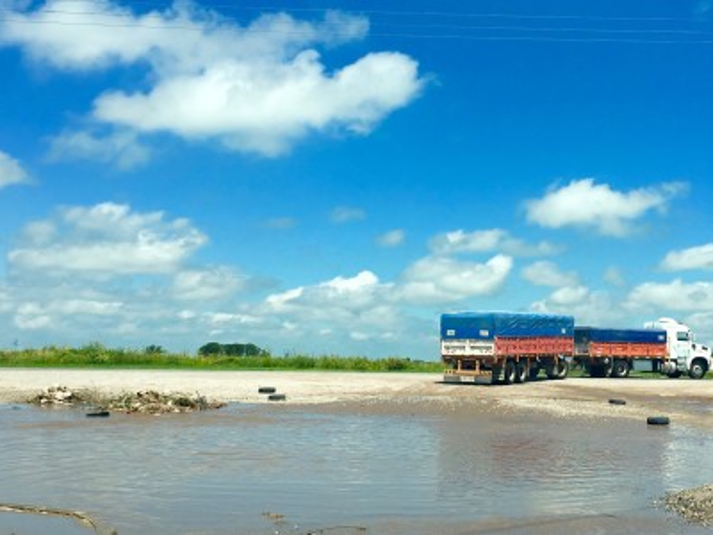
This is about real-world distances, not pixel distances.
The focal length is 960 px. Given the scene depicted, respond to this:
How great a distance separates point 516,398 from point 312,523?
1062 inches

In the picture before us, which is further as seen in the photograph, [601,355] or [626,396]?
[601,355]

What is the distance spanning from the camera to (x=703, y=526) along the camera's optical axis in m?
13.0

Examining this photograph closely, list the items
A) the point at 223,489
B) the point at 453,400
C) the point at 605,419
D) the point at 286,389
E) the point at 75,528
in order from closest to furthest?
the point at 75,528
the point at 223,489
the point at 605,419
the point at 453,400
the point at 286,389

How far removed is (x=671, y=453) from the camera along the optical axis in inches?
853

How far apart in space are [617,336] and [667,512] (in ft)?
155

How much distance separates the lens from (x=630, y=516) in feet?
45.7

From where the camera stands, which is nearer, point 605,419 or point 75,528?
point 75,528

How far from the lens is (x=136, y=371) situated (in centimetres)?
6417

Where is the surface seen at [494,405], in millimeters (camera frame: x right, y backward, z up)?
(5206, -35704, -5218)

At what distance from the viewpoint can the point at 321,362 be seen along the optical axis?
74617 mm

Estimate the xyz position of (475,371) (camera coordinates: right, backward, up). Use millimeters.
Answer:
(6036, -48306, -5321)

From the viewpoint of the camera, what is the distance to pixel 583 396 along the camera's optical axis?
41.3 metres

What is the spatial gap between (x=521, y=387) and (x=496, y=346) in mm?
2418

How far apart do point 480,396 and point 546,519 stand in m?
27.2

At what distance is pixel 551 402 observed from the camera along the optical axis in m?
37.7

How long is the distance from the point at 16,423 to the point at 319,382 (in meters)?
24.6

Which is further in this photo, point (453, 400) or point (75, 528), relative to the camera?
point (453, 400)

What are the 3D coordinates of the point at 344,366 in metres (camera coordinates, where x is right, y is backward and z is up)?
(-0.84, -72.76, -7.51)

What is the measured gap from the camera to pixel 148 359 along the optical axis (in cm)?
7904

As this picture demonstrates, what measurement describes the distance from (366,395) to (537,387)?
10.4m

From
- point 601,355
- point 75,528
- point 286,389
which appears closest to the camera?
point 75,528

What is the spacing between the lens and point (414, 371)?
69.2 metres
